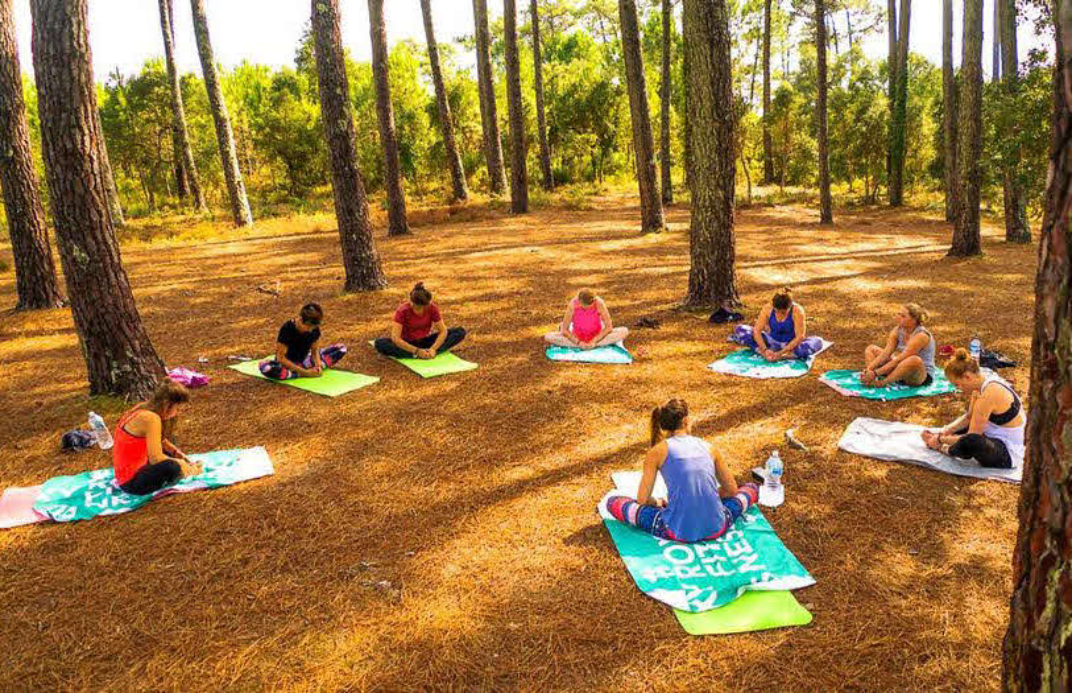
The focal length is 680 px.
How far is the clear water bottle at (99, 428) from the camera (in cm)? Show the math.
Edges: (92, 412), (108, 449)
Real span ≈ 40.8 cm
Span in the image = √((108 − 92)² + (449 − 412)²) = 40 px
Distance from the camera = focal length × real span ÷ span in the image = 680 × 40.8 ÷ 40 = 693.6 cm
